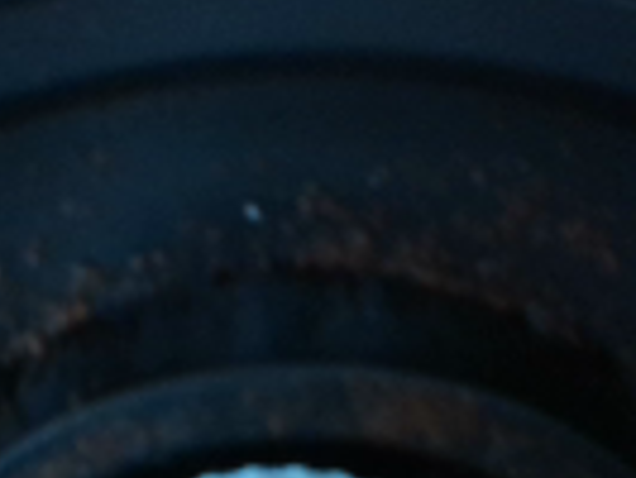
Measured from the camera, the spot at [169, 35] is 8 centimetres away.
From the look of it, the spot at [131, 102] is 9 centimetres from the camera.
Relative to the camera, the spot at [45, 184] sits at a depth of 9 centimetres.
The spot at [155, 260] lies at a distance from the spot at [45, 184] of about 1 centimetre.
The z-distance from the camera to the spot at [208, 298] is 9 centimetres.
